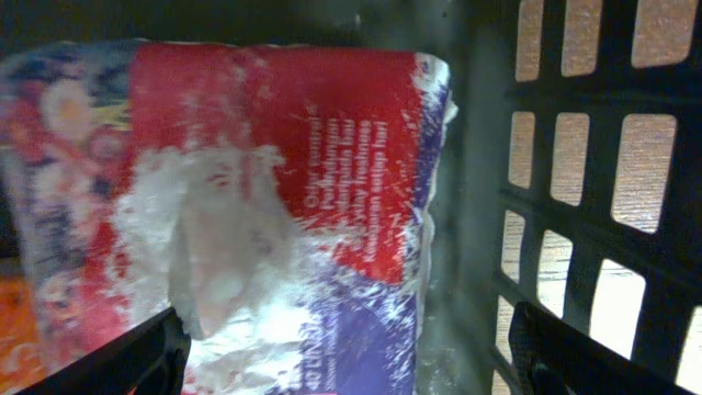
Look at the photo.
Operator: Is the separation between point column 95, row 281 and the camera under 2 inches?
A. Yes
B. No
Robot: B
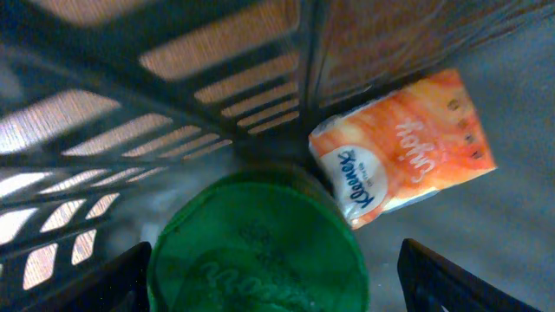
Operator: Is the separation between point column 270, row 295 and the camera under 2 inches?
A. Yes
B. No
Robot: B
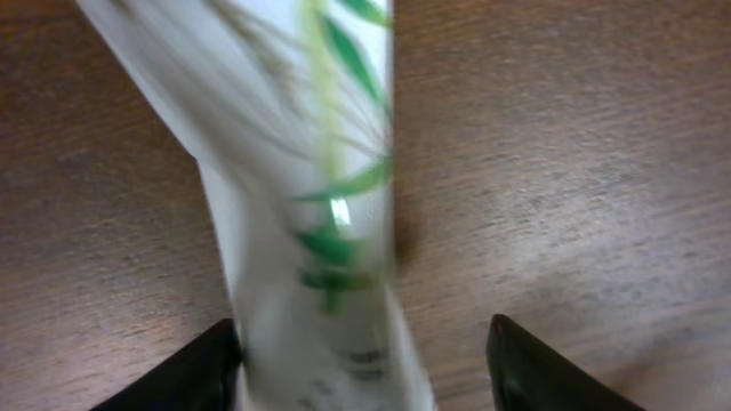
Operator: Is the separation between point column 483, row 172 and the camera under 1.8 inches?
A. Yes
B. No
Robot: B
